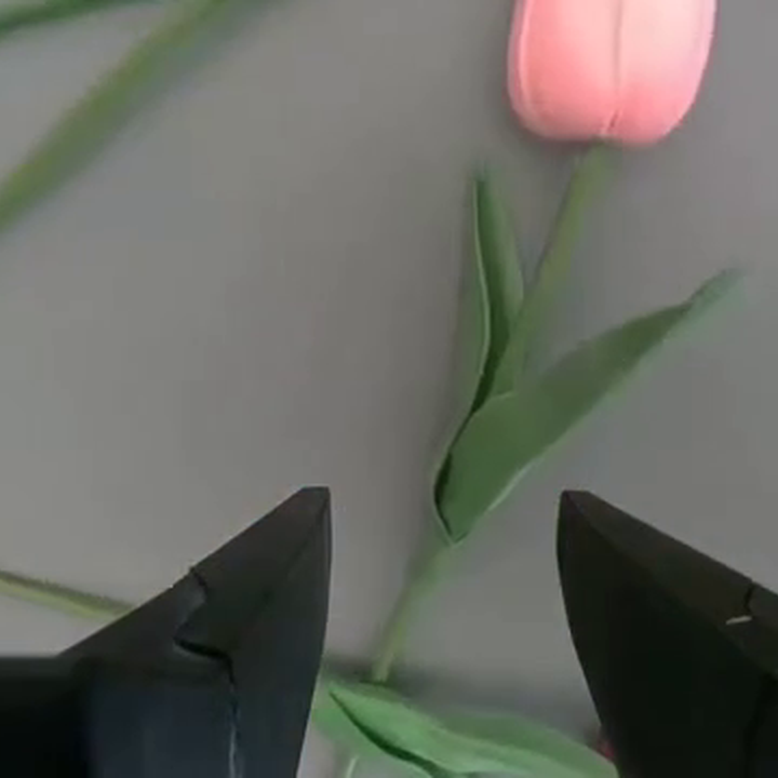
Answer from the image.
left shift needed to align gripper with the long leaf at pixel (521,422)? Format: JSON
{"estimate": false}

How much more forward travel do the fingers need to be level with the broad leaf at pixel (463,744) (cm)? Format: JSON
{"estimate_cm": 5.1}

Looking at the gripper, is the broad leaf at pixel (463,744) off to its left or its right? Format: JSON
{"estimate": "right"}

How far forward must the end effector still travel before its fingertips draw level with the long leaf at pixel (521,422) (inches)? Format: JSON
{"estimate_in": 2.1}

